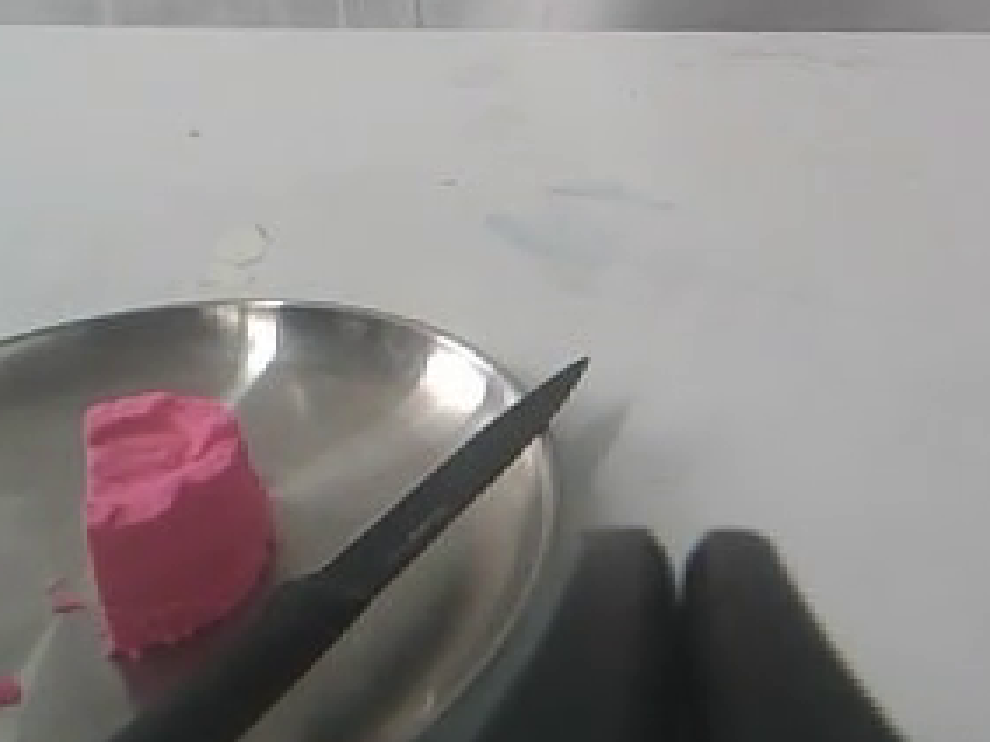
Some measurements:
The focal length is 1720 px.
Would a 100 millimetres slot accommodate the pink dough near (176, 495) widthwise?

Yes

